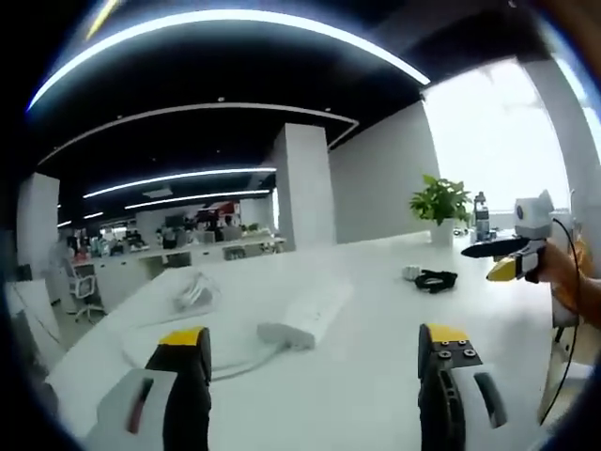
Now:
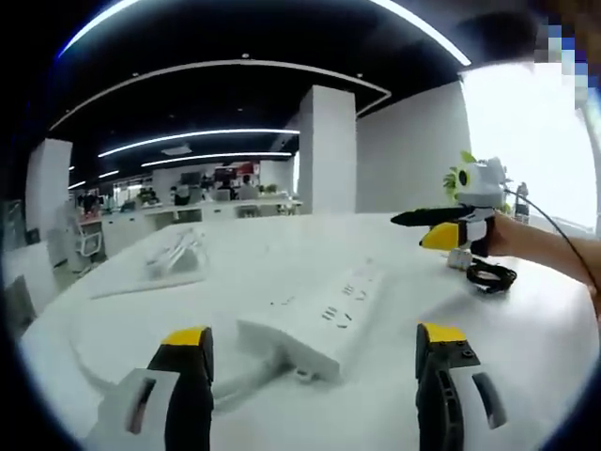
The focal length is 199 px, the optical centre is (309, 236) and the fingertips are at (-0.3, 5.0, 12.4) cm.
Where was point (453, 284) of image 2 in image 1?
[404, 290]
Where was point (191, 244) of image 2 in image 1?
[206, 285]
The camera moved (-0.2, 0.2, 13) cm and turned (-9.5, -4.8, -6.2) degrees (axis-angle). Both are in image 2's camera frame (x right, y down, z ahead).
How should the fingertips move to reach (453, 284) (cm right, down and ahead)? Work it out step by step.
Match in image 1: (404, 290)
Lens distortion: too large to triangulate
Depth ~ 24.0 cm
Right of the camera ~ 22.0 cm
Down from the camera ~ 7.3 cm
From the fingertips = (right, down, depth) - fingertips = (22.0, 7.3, 24.0) - (-0.3, 5.0, 12.4) = (22.3, 2.3, 11.6) cm
If I closed now, would that point be between the fingertips? no
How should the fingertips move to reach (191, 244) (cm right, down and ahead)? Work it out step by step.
Match in image 1: (206, 285)
Lens distortion: large, but it mostly cancels out here
Without the rotation = (206, 285) rotated by (9.5, 4.8, 6.2) degrees = (226, 240)
Disparity in x = 226 - 191 = 35 px
Pixels from centre = 226 - 309 = -83 px
Depth = (focal length * move right - pixels from centre * move ahead) / disparity = (199 * (-0.2) - (-83) * 13) / 35 = (-39.8 - (-1079)) / 35 = 1039.2 / 35 = 29.7 cm
Right of the camera ~ -20.3 cm
Down from the camera ~ 1.4 cm
From the fingertips = (right, down, depth) - fingertips = (-20.3, 1.4, 29.7) - (-0.3, 5.0, 12.4) = (-20.0, -3.6, 17.3) cm
If I closed now, would that point be between the fingertips? no
